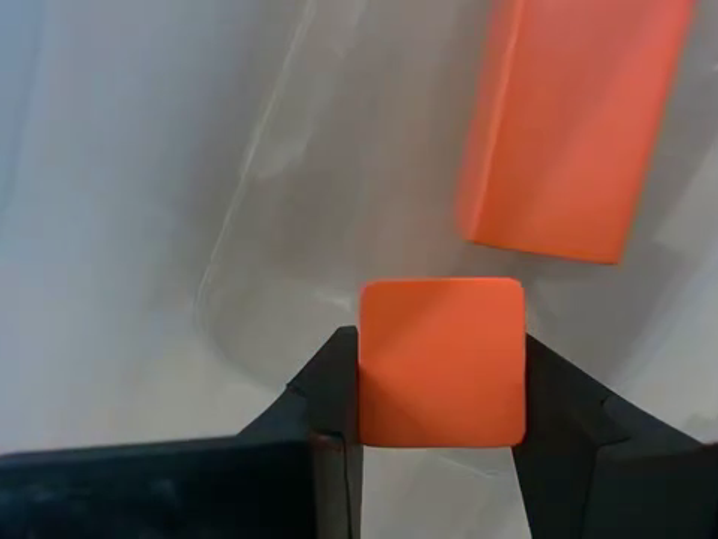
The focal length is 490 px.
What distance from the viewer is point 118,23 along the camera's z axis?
0.116 metres

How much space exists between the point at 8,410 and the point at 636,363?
18.8cm

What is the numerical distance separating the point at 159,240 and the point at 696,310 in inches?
5.85

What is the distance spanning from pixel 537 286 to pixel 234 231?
83mm

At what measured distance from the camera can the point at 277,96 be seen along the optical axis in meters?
0.119

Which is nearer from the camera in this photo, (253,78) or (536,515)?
(536,515)

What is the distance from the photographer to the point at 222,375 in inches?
5.73

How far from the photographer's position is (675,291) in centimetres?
12.5

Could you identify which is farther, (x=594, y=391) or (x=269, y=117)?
(x=269, y=117)

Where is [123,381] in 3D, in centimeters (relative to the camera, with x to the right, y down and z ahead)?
(-6.9, 3.3, 14.9)

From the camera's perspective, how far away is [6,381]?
152 millimetres

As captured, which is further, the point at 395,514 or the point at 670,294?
the point at 395,514

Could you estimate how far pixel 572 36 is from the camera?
0.076 metres

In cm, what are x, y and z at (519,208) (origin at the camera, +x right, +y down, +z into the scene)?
(2.9, -1.1, 8.5)

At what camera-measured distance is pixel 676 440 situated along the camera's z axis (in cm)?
5.8

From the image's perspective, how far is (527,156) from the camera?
0.082 metres

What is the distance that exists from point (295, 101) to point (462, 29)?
43mm
